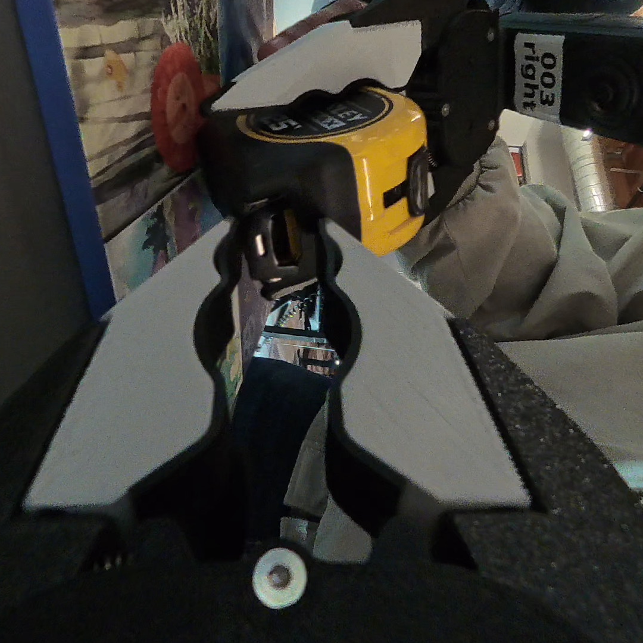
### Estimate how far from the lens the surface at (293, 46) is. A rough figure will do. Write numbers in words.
Sixteen centimetres

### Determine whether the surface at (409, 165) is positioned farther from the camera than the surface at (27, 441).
Yep

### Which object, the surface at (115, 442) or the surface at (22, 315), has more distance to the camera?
The surface at (22, 315)

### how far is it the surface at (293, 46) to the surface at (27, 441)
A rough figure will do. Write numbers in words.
Fifteen centimetres

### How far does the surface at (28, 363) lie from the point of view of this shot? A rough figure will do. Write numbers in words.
Thirteen centimetres

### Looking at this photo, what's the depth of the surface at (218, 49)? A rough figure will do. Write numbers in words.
Twenty-one centimetres

